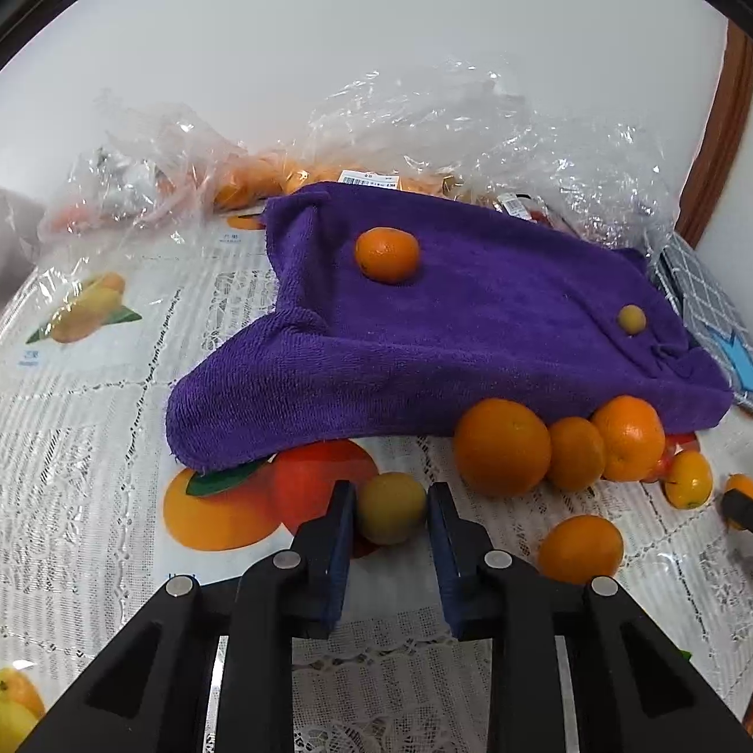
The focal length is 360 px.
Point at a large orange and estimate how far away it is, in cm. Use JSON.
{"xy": [500, 440], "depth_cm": 12.6}
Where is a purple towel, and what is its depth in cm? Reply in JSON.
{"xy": [510, 307], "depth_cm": 23.2}
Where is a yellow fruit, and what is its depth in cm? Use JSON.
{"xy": [687, 485], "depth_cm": 14.0}
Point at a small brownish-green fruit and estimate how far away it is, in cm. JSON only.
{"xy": [391, 500], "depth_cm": 11.0}
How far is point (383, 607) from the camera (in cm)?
10.4
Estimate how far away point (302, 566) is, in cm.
7.4
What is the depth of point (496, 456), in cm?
12.5
